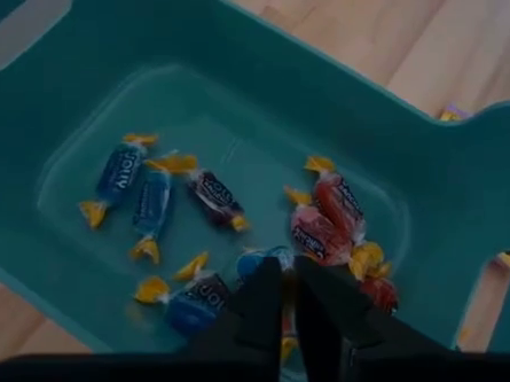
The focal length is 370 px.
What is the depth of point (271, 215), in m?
0.19
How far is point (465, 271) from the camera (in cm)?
14.2
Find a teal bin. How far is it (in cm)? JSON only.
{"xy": [178, 69], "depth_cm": 20.6}
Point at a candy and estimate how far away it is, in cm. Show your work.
Pixel: (128, 154)
Edge pixels: (88, 222), (143, 135)
Size in pixels = √((143 - 88)² + (222 - 135)²) = 103 px
Actual size ≈ 5.1 cm
Distance = focal length × actual size / size in pixels = 370 × 5.1 / 103 = 18.3 cm
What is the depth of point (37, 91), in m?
0.16
